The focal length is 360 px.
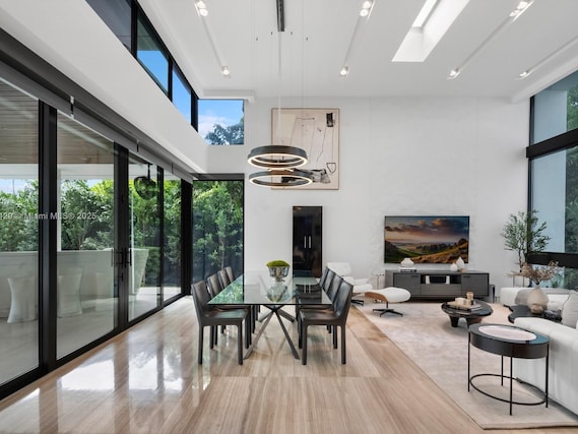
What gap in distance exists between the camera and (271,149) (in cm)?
390

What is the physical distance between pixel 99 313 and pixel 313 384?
9.01ft

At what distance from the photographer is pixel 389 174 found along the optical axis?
781 centimetres

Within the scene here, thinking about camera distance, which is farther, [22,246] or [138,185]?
[138,185]

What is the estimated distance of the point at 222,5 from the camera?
4.76 m

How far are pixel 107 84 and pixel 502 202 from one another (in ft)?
25.3

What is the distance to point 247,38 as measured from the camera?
5.54m

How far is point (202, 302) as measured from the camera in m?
3.82

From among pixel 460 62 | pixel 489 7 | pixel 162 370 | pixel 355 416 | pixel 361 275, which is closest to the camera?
pixel 355 416

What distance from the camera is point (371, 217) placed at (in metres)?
7.78

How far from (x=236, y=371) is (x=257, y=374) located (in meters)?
0.23

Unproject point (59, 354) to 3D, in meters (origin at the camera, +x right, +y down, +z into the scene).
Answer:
(-2.29, 1.37, 3.60)

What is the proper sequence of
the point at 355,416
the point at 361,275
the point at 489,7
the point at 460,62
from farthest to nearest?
the point at 361,275 > the point at 460,62 > the point at 489,7 > the point at 355,416

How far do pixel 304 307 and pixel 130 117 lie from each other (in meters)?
3.04

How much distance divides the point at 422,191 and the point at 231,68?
184 inches

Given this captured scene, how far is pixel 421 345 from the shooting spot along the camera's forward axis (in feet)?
14.6

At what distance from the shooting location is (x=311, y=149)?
779cm

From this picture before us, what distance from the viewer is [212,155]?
7.85 metres

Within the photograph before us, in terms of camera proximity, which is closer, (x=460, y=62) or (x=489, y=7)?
(x=489, y=7)

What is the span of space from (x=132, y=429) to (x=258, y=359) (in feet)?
5.09

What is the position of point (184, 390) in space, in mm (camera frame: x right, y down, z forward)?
(-900, 1496, 3104)

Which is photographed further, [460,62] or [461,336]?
[460,62]

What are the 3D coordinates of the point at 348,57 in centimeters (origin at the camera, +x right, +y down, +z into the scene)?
(99, -264, 595)
